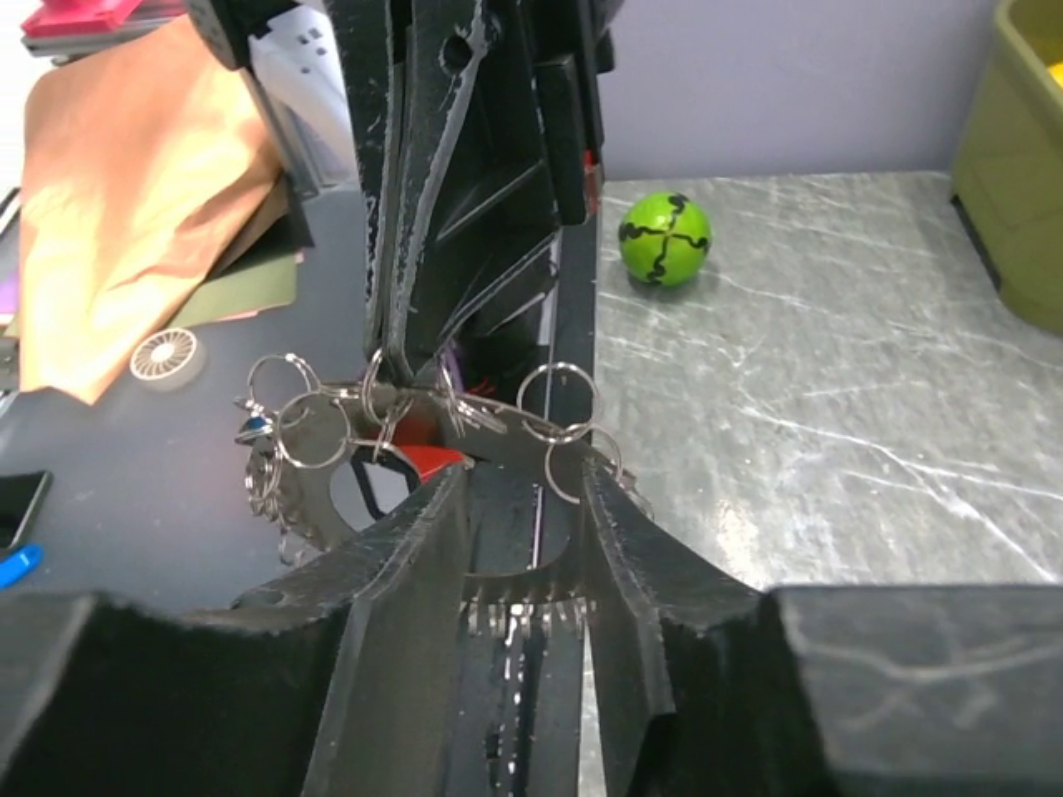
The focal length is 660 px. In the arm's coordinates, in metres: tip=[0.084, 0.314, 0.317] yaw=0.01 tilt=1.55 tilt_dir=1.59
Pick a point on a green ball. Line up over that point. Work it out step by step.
Green ball: pixel (666, 233)
Where the gripper would land: (586, 744)
Offset right in the picture ≈ 0.083 m
Offset up in the picture ≈ 0.372 m
Picture right, in the arm's axes = (cos(yaw), sin(yaw)) = (cos(0.01), sin(0.01)) = (1.000, 0.010)
Picture up, in the arm's axes = (-sin(yaw), cos(yaw)) = (-0.010, 1.000)
Move = offset right * picture right + offset up * picture up = 0.083 * (1.000, 0.010) + 0.372 * (-0.010, 1.000) = (0.079, 0.373) m
Target = tip + move = (0.084, 0.314) + (0.079, 0.373) = (0.163, 0.687) m
Length of the move = sqrt(0.079^2 + 0.373^2) = 0.381 m
Lined up before moving (within 0.02 m)? 0.381 >= 0.02, so no
